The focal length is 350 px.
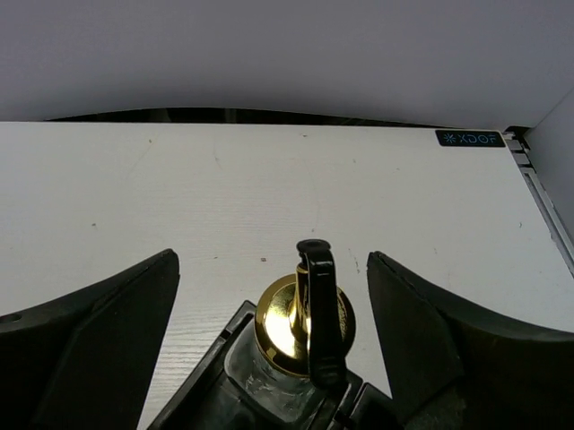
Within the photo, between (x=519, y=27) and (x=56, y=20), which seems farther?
(x=519, y=27)

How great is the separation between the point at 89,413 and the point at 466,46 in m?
0.554

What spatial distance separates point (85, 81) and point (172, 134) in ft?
0.456

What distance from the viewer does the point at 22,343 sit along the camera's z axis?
0.200 feet

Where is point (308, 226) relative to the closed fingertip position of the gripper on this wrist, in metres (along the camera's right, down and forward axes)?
(0.032, -0.009, 0.294)

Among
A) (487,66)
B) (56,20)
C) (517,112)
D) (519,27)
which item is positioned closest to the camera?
(56,20)

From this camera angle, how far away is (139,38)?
17.44 inches

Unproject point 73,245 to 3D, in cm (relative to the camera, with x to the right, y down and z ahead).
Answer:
(-24.8, 3.0, 40.3)

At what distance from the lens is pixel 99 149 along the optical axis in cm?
47.5

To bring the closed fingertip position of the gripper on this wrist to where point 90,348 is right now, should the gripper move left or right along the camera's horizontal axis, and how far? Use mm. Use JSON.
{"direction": "left", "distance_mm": 40}

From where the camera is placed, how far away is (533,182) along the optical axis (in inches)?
21.33

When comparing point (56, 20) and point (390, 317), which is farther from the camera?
point (56, 20)

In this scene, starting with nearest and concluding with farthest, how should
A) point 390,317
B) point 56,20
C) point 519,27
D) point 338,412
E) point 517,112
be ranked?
1. point 390,317
2. point 338,412
3. point 56,20
4. point 519,27
5. point 517,112

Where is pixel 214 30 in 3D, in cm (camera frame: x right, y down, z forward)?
(-9.1, -24.0, 43.9)

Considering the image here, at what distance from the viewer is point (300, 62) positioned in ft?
1.587

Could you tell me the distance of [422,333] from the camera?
90 millimetres

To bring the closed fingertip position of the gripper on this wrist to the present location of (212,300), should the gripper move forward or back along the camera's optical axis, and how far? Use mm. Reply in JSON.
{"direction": "forward", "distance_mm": 236}

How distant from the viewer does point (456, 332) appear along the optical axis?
7.3 centimetres

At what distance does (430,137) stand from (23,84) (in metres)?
0.589

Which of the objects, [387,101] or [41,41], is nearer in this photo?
[41,41]

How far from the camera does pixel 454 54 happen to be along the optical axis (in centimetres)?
47.5

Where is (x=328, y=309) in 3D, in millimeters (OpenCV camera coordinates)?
(11, 24, 96)

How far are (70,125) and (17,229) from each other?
0.549 feet

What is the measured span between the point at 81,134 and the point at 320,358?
515mm

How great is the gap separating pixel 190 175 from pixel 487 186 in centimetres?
41.8

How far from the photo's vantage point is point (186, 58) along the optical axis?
473 millimetres

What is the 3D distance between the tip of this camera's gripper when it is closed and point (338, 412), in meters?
0.190
